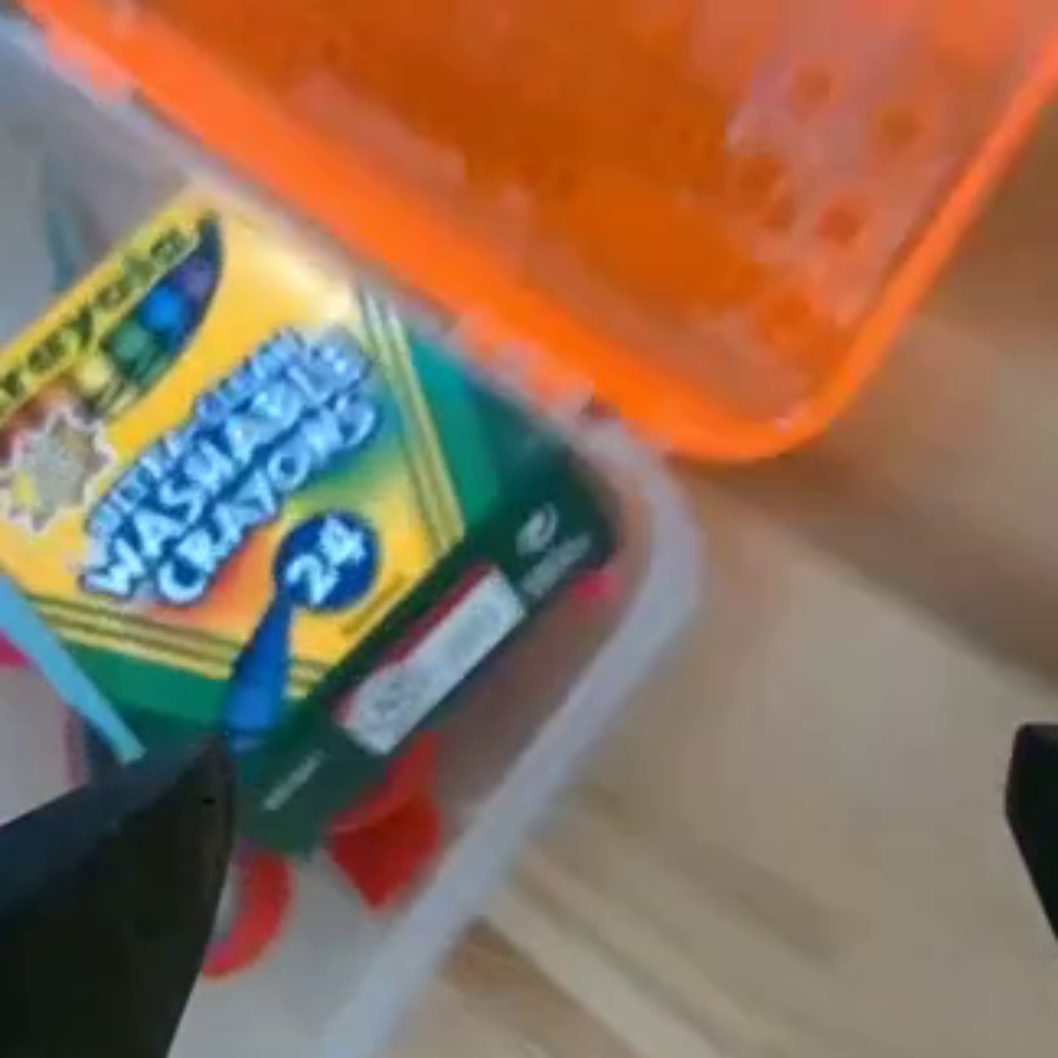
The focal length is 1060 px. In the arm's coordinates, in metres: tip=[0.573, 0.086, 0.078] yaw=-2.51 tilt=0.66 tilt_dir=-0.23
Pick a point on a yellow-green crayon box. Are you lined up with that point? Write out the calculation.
Yellow-green crayon box: at (279, 517)
Going straight down, the gripper lands at: (799, 753)
Gap right in the picture ≈ -0.061 m
Gap up in the picture ≈ 0.035 m
Picture right, in the arm's axes = (cos(yaw), sin(yaw)) = (cos(-2.51), sin(-2.51)) = (-0.807, -0.590)
Picture up, in the arm's axes = (-sin(yaw), cos(yaw)) = (0.590, -0.807)
Move = gap right * picture right + gap up * picture up = -0.061 * (-0.807, -0.590) + 0.035 * (0.590, -0.807) = (0.070, 0.008) m
Goal = tip + move = (0.573, 0.086) + (0.070, 0.008) = (0.643, 0.094) m
Distance to move = sqrt(0.070^2 + 0.008^2) = 0.070 m
Lined up (within 0.02 m)? 0.070 >= 0.02, so no
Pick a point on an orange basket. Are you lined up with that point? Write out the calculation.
Orange basket: at (671, 181)
Going straight down, the gripper lands at: (799, 753)
Gap right in the picture ≈ -0.017 m
Gap up in the picture ≈ 0.102 m
Picture right, in the arm's axes = (cos(yaw), sin(yaw)) = (cos(-2.51), sin(-2.51)) = (-0.807, -0.590)
Picture up, in the arm's axes = (-sin(yaw), cos(yaw)) = (0.590, -0.807)
Move = gap right * picture right + gap up * picture up = -0.017 * (-0.807, -0.590) + 0.102 * (0.590, -0.807) = (0.074, -0.072) m
Goal = tip + move = (0.573, 0.086) + (0.074, -0.072) = (0.647, 0.014) m
Distance to move = sqrt(0.074^2 + (-0.072)^2) = 0.103 m
Lined up (within 0.02 m)? 0.103 >= 0.02, so no
